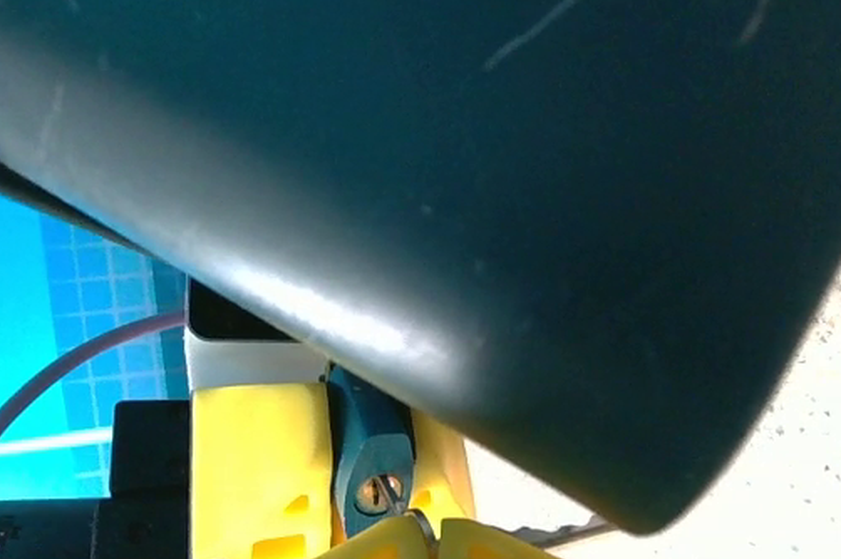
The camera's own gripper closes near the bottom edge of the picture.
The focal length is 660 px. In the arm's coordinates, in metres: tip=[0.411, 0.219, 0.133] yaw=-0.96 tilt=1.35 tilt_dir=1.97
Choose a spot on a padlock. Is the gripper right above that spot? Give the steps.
Padlock: at (369, 462)
Where the gripper would land: right of the picture
Offset right in the picture: about -0.020 m
Offset up in the picture: about 0.005 m
Picture right, in the arm's axes = (cos(yaw), sin(yaw)) = (cos(-0.96), sin(-0.96)) = (0.574, -0.819)
Picture up, in the arm's axes = (-sin(yaw), cos(yaw)) = (0.819, 0.574)
Move = offset right * picture right + offset up * picture up = -0.020 * (0.574, -0.819) + 0.005 * (0.819, 0.574) = (-0.007, 0.019) m
Target = tip + move = (0.411, 0.219) + (-0.007, 0.019) = (0.404, 0.238) m
Length of the move = sqrt((-0.007)^2 + 0.019^2) = 0.02025 m
Lined up (within 0.02 m)? 0.02025 >= 0.02, so no
